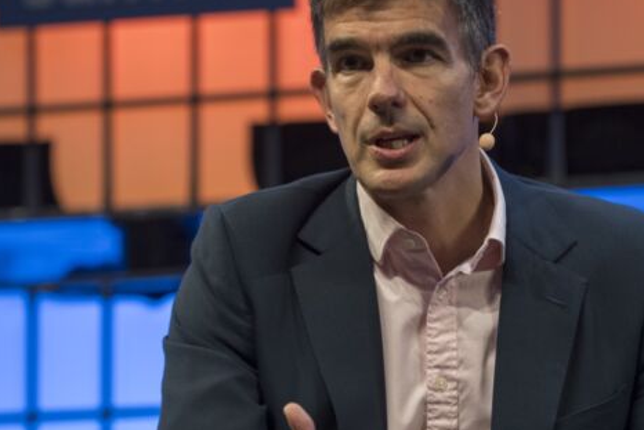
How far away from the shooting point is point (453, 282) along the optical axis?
2.60m

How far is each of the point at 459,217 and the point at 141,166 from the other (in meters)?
9.77

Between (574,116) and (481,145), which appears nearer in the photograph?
(481,145)

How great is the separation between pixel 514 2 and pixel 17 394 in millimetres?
4050

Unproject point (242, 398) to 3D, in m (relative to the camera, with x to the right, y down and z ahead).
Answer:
(-0.10, 0.24, 2.50)

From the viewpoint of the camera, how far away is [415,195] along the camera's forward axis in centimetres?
258

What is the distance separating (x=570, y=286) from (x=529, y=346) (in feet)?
0.38

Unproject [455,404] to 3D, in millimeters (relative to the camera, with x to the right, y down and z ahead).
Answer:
(178, 253, 2545)

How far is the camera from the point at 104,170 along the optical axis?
485 inches

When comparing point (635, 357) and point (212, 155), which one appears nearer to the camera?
point (635, 357)

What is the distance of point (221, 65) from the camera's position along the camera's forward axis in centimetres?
1220

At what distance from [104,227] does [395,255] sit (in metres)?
9.58

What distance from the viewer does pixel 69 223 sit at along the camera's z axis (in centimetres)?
1210

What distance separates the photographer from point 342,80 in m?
2.53

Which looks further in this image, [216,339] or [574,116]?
[574,116]

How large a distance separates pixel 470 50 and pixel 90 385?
9754mm

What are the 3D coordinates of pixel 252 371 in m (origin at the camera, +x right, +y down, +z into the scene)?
(-0.09, 0.21, 2.56)

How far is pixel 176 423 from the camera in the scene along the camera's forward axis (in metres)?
2.50

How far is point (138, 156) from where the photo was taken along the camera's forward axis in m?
12.3

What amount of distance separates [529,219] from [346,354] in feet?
1.14

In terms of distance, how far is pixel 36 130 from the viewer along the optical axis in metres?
12.5
